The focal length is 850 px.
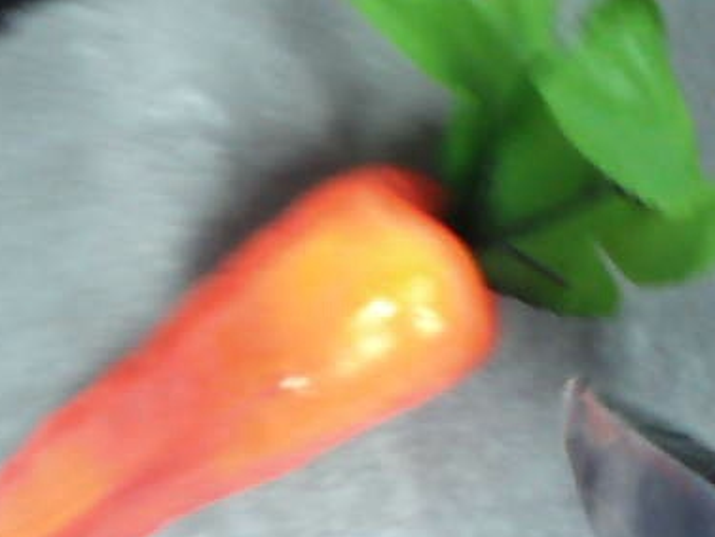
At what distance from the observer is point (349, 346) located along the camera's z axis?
13.6 cm

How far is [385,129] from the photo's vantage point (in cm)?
17.3

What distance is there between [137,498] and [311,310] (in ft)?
0.174

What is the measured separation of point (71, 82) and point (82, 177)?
0.024 m

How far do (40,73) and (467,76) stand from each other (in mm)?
117

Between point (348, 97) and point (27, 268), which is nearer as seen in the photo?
point (348, 97)

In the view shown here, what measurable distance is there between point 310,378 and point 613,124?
60 mm

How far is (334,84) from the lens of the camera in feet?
0.579

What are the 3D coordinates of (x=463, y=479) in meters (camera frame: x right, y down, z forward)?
(0.020, 0.039, 0.164)

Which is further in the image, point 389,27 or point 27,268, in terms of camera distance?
point 27,268

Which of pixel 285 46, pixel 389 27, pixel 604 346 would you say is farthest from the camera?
pixel 285 46

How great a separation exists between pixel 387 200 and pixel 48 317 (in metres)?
0.098

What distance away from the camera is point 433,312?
0.135m

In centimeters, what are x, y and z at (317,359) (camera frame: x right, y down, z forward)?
(-0.6, 1.5, 13.8)

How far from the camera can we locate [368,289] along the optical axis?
134 millimetres

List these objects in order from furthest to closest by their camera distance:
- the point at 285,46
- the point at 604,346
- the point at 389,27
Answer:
1. the point at 285,46
2. the point at 604,346
3. the point at 389,27

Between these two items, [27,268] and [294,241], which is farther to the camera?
[27,268]

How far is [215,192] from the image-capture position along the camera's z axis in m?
0.183

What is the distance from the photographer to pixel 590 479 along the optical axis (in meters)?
0.130

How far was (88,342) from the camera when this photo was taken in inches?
7.48

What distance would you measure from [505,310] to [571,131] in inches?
2.18

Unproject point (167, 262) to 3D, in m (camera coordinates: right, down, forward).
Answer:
(-0.042, -0.001, 0.185)

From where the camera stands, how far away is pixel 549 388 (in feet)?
0.528
